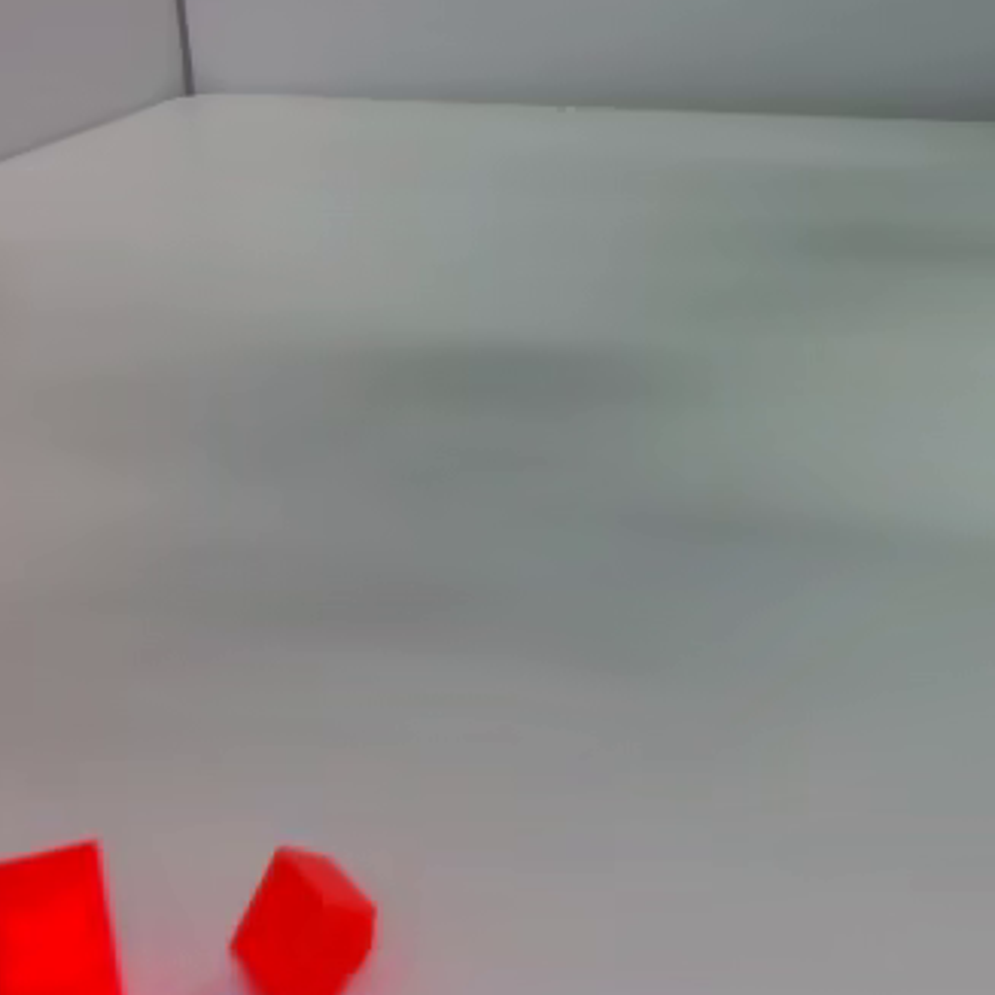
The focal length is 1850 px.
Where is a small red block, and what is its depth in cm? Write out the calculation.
Position in the image: (302, 941)
Edge pixels: (248, 907), (360, 962)
Span in pixels = √((360 − 248)² + (962 − 907)²) = 125 px
True span ≈ 1.8 cm
Depth = focal length × true span / span in pixels = 1850 × 1.8 / 125 = 26.6 cm
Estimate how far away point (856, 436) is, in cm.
45.3
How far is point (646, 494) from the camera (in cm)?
42.4
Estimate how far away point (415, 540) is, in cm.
40.3
